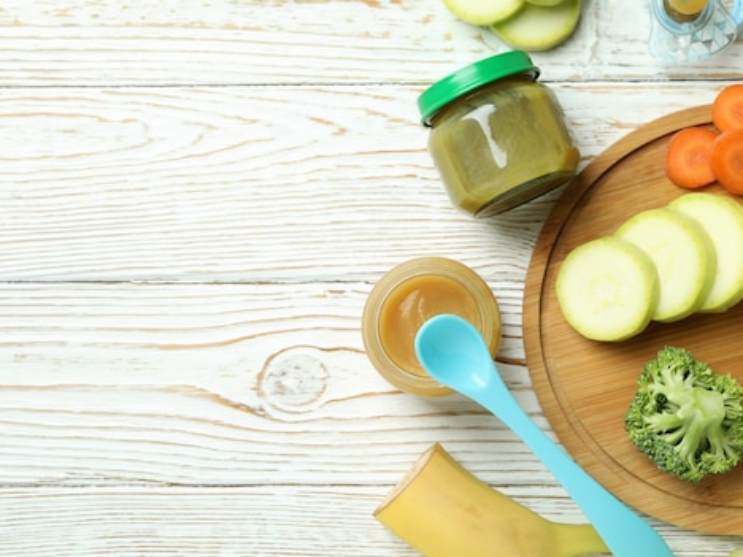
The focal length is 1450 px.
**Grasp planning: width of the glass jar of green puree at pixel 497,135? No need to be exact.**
0.06 metres.

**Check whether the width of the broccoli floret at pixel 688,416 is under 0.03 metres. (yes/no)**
No.

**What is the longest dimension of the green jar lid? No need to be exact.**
0.05 metres.

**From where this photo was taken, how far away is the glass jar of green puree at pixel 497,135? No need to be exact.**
0.59 metres.

